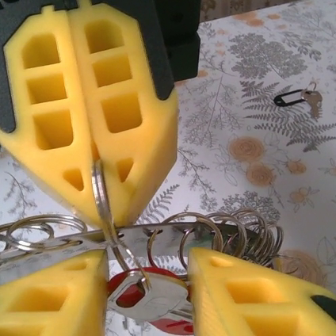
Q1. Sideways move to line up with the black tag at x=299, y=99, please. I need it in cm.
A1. right 20.4

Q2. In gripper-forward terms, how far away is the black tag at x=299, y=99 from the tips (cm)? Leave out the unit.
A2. 32.1

